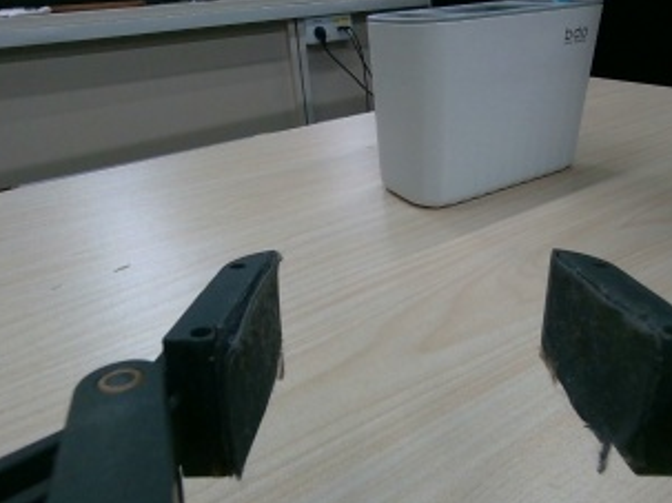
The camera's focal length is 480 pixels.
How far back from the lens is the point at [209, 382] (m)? 0.07 m.
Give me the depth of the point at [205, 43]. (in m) 1.41 m.
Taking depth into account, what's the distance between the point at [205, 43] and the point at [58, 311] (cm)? 135 cm.
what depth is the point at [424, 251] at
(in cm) 26 cm.
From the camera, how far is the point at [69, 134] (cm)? 134 cm.
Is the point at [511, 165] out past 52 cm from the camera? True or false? False.
